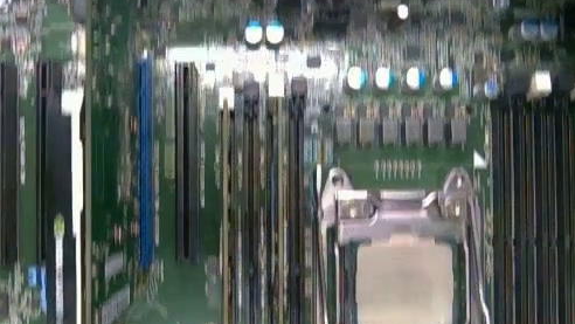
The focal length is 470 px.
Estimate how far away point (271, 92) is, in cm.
19.2
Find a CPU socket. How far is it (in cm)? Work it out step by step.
Pixel: (402, 250)
Endpoints: (336, 286), (483, 274)
Apparent size = sqrt((483 - 336)**2 + (286 - 274)**2) = 147 px
Physical size ~ 6.7 cm
Depth = focal length * physical size / apparent size = 470 * 6.7 / 147 = 21.4 cm
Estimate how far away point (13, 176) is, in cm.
20.6
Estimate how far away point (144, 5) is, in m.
0.210
